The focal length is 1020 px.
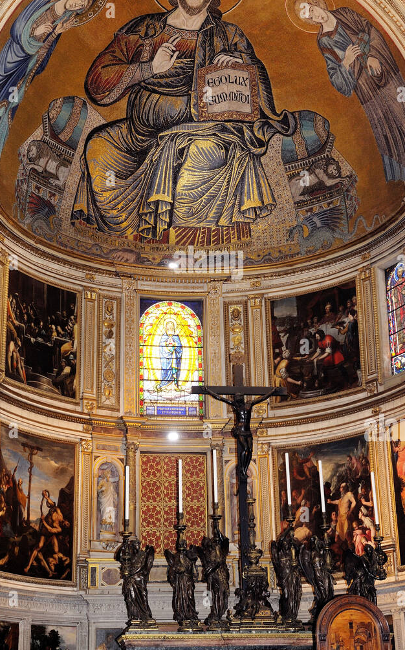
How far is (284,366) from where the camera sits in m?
26.7

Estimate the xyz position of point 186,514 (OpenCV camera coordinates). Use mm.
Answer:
(-395, 4742, 25709)

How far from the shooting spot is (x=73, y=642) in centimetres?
2314

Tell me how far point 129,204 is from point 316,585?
13518 millimetres

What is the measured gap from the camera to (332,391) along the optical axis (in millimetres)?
25639

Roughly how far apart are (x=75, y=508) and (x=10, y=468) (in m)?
2.18

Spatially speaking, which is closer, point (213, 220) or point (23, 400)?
point (23, 400)

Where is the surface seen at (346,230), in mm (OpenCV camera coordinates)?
(3759, -2475, 26602)

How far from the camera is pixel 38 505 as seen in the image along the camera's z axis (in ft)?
77.4

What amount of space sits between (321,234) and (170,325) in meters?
4.74

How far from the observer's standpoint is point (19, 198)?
2521 cm

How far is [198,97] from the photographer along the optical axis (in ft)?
88.3

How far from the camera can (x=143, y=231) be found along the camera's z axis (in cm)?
2777

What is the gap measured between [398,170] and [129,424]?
365 inches

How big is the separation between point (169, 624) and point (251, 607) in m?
6.85

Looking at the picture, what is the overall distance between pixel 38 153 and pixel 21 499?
28.3ft

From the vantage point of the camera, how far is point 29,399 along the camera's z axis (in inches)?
942

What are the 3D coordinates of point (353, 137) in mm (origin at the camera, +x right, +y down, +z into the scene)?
(3935, -4894, 26464)

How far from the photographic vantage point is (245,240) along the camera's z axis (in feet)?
91.5
